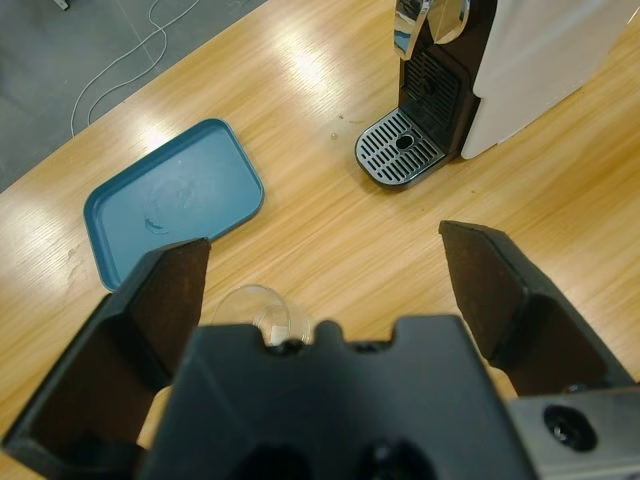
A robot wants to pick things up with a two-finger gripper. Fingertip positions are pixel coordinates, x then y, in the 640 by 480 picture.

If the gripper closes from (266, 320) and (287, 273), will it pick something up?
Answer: Yes

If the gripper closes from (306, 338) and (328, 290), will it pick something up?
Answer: No

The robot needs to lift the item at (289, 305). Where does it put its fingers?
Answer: [[265, 306], [273, 280]]

